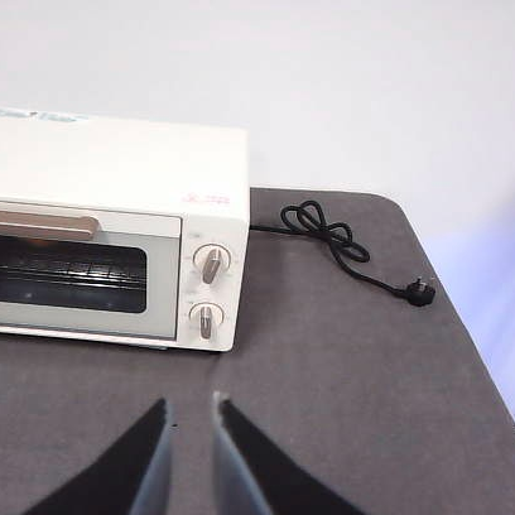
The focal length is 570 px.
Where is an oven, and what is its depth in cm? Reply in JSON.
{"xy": [57, 229], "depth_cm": 52.5}
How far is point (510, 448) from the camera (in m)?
0.612
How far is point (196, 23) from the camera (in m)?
0.841
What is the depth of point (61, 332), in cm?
64.4
